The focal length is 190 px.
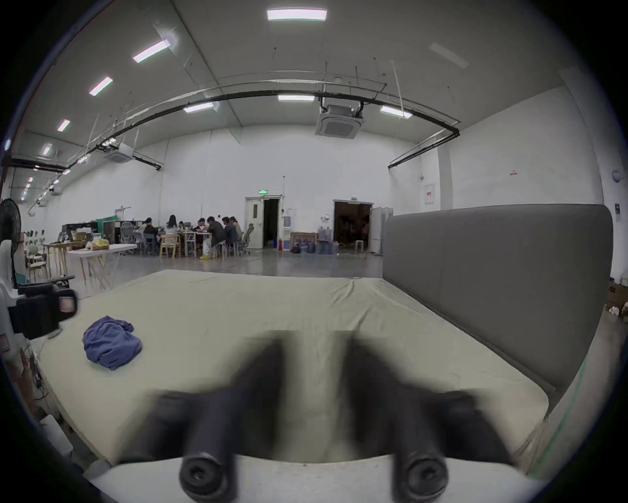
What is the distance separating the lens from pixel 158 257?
4406 millimetres

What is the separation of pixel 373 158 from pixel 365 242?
3.708m

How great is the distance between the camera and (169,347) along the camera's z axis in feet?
1.440

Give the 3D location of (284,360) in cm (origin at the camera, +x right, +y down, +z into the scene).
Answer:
(-8.9, 32.3, 48.9)

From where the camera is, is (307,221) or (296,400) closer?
(296,400)

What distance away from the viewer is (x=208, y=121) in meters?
5.623

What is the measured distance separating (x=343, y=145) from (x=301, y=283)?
7.405 m

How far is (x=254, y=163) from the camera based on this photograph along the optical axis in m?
6.706

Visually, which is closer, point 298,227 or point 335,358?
point 335,358

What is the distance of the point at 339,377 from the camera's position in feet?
1.389

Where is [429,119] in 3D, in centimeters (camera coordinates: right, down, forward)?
(278.3, -317.4, 315.7)

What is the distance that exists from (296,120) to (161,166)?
6594mm

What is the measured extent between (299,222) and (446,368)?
703.2cm

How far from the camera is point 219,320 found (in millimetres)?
688

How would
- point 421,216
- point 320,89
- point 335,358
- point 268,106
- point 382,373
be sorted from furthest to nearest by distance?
1. point 268,106
2. point 320,89
3. point 421,216
4. point 335,358
5. point 382,373

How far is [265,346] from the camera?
0.548 metres

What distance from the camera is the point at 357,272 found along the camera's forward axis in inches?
162.76

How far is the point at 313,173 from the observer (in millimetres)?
6989

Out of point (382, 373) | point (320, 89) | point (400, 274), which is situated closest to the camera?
point (382, 373)

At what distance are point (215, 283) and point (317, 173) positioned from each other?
22.222 feet

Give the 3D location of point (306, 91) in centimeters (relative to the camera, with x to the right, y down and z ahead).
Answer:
(-15.8, -329.7, 289.4)

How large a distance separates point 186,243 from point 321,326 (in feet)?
18.175

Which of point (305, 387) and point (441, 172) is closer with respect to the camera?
point (305, 387)
